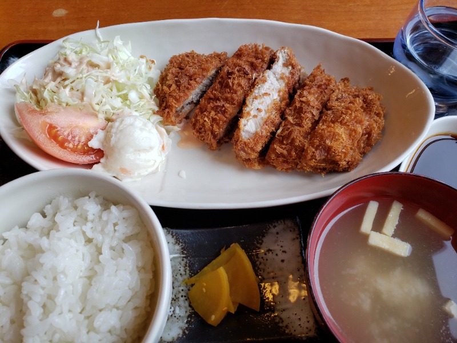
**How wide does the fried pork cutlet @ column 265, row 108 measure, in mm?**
Something like 28mm.

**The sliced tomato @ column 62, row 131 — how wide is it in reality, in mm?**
I'd estimate 37mm.

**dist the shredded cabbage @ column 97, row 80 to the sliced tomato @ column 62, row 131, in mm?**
They're about 53mm apart.

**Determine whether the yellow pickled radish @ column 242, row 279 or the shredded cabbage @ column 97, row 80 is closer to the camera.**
Going with the yellow pickled radish.

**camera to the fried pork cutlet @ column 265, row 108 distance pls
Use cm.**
34cm, roughly.

